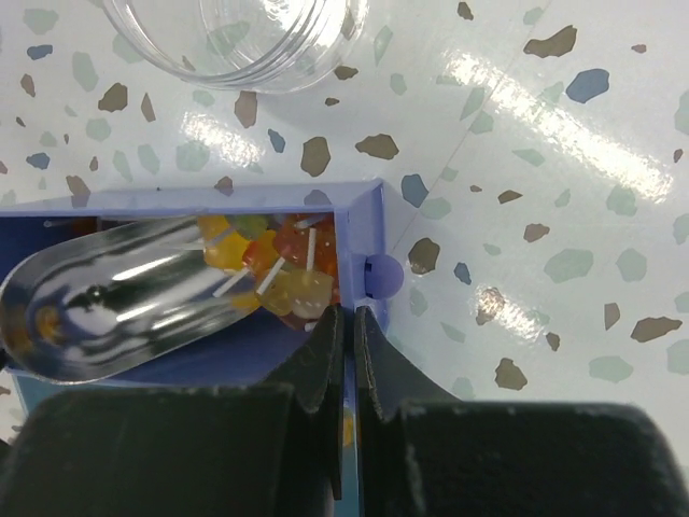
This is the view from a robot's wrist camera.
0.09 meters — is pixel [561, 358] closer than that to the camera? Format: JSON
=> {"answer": false}
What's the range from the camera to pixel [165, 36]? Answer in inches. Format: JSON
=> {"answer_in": 7.9}
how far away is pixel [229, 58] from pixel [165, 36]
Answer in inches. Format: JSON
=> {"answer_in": 1.4}
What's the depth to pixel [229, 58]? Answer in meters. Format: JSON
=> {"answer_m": 0.197}
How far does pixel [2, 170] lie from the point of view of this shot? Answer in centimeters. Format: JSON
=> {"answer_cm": 24.6}
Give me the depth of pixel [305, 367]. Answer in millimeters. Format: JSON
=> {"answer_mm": 90}
